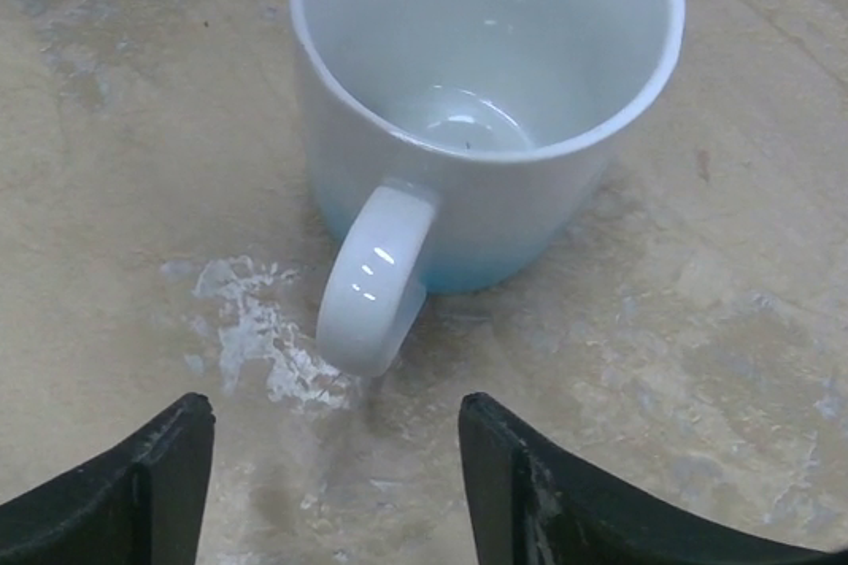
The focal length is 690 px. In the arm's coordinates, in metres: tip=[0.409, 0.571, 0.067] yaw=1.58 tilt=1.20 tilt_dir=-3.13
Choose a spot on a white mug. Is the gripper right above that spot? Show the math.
White mug: pixel (486, 49)
Going straight down, the gripper lands at: (334, 446)
Error right in the image ≈ 0.047 m
Error up in the image ≈ 0.122 m
Image right, in the arm's axes = (cos(yaw), sin(yaw)) = (cos(1.58), sin(1.58)) = (-0.009, 1.000)
Image up, in the arm's axes = (-sin(yaw), cos(yaw)) = (-1.000, -0.009)
Move = error right · image right + error up · image up = 0.047 · (-0.009, 1.000) + 0.122 · (-1.000, -0.009) = (-0.122, 0.046) m
Target = tip + move = (0.409, 0.571) + (-0.122, 0.046) = (0.287, 0.617) m
Distance to move = √((-0.122)² + 0.046²) = 0.130 m
Lined up (within 0.02 m)? 0.130 ≥ 0.02, so no
